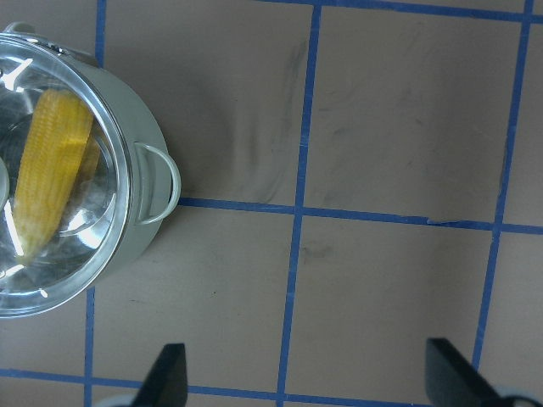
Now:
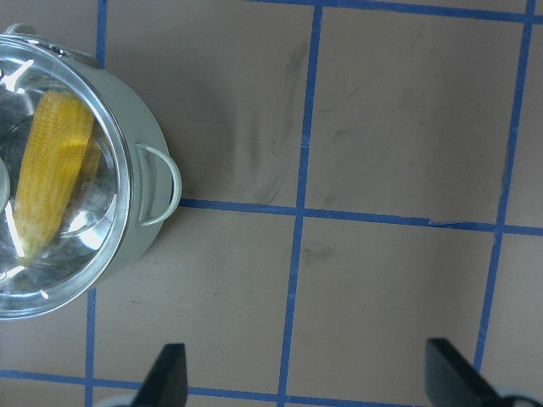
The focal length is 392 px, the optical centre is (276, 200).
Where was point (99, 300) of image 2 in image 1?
[98, 299]
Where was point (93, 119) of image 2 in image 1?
[93, 118]
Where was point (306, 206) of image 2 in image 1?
[305, 205]
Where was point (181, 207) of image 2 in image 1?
[180, 206]
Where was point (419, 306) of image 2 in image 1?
[418, 305]
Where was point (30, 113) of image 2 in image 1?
[30, 111]
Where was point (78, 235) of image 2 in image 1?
[77, 233]
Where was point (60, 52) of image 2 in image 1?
[59, 51]
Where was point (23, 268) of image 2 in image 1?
[22, 267]
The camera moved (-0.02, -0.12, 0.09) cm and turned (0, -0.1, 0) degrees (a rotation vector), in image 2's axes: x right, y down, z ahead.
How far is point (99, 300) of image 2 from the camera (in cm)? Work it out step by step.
In image 1: (98, 299)
Lens distortion: small
With the camera's turn undone = (98, 299) rotated by (0, 0.1, 0) degrees = (99, 299)
Parallax in y = 299 - 300 = -1 px, too small to triangulate
Depth by eye ≈ 48.1 cm
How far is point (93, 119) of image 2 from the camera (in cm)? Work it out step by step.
In image 1: (93, 118)
Lens distortion: small
With the camera's turn undone = (93, 118) rotated by (0, 0.1, 0) degrees = (94, 118)
Parallax in x = 94 - 93 = 1 px, too small to triangulate
Depth by eye ≈ 38.2 cm
